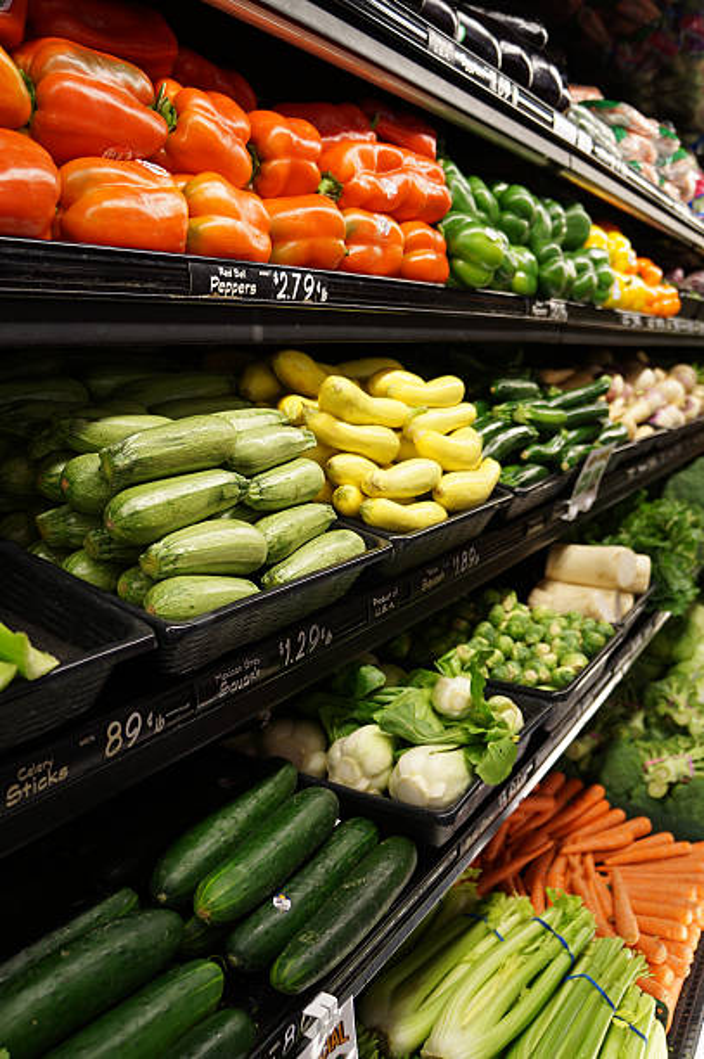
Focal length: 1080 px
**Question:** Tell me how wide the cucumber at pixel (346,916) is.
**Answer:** 49 mm.

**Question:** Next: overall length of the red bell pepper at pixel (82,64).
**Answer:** 117 mm.

